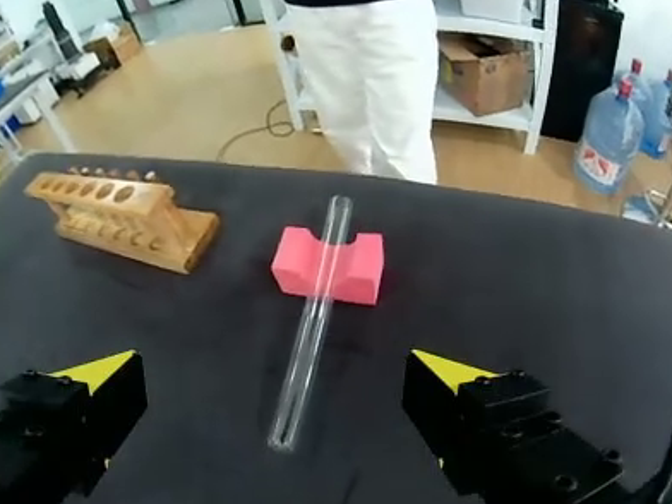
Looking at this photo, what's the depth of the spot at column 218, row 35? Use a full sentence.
In this image, the depth of the spot at column 218, row 35 is roughly 295.7 centimetres.
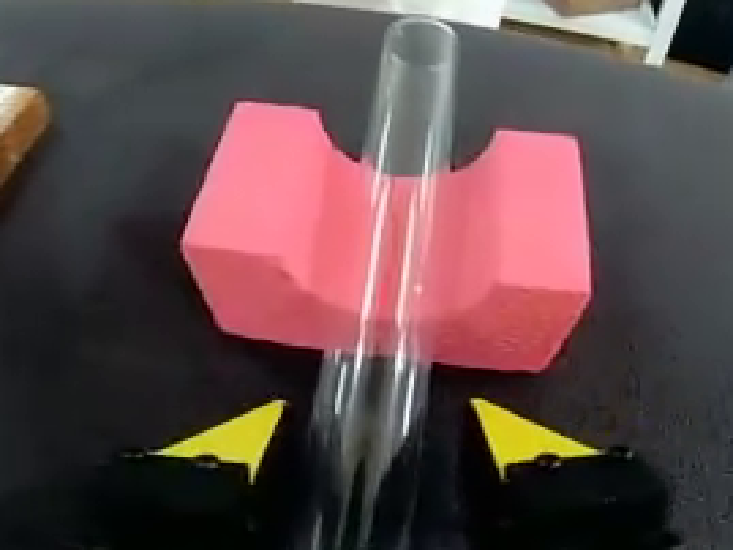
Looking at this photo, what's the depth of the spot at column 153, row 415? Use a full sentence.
In this image, the depth of the spot at column 153, row 415 is roughly 12.6 centimetres.
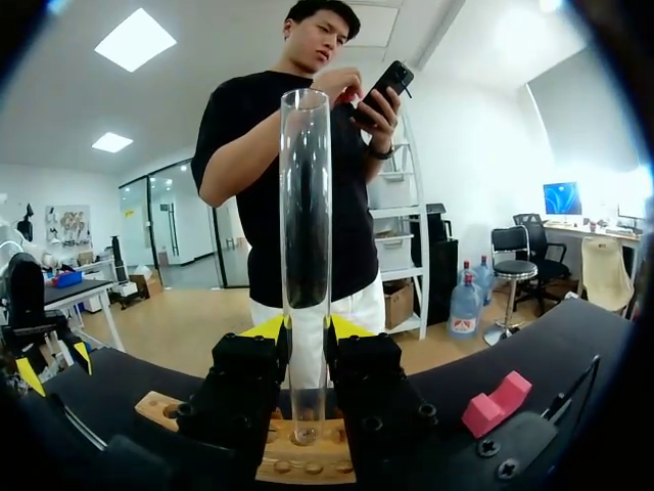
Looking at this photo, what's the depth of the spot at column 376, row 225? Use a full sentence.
In this image, the depth of the spot at column 376, row 225 is roughly 177.9 centimetres.
